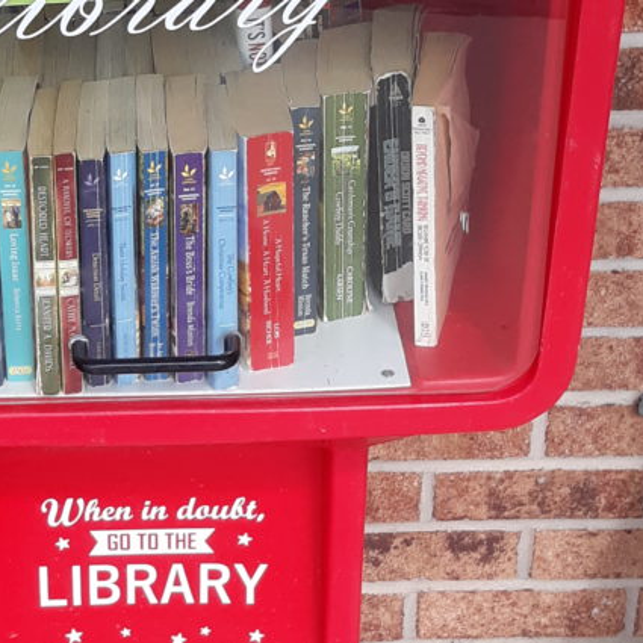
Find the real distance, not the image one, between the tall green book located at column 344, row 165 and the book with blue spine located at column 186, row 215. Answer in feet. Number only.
0.4
